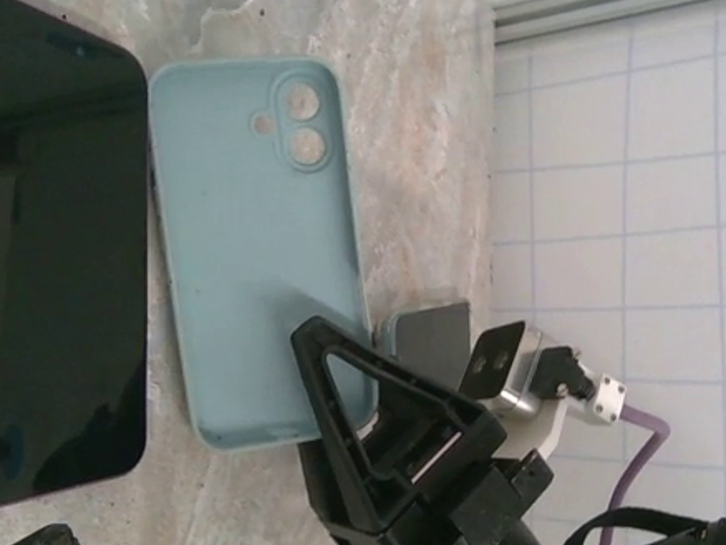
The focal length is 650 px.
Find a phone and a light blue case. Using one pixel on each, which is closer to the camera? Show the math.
Phone: at (33, 166), depth ~ 19.2 cm
Light blue case: at (259, 224), depth ~ 25.3 cm
Depths: 19.2 < 25.3
Answer: phone
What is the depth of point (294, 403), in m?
0.261
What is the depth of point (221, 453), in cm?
27.9
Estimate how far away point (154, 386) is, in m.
0.246
